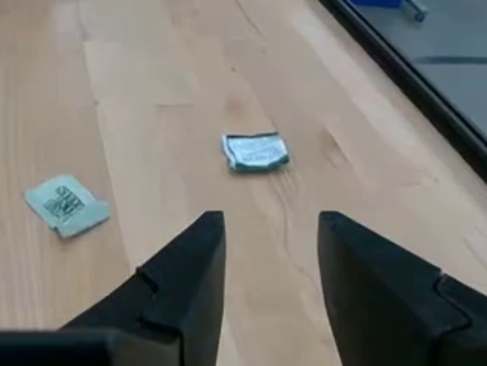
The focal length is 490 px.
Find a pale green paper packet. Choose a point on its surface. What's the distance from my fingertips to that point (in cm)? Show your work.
Where the fingertips would meet: pixel (269, 231), depth ≈ 10.9 cm
Pale green paper packet: pixel (61, 202), depth ≈ 30.4 cm
Ahead = object depth - fingertip depth = 30.4 - 10.9 = 19.5 cm
Right of the fingertips ≈ -11.0 cm
Down from the fingertips ≈ 1.5 cm
Total distance = √(ahead² + right² + down²) = √(19.5² + (-11.0)² + 1.5²) = 22.4 cm
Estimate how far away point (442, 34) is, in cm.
252.8
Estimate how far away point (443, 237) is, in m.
0.349
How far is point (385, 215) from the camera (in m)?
0.355
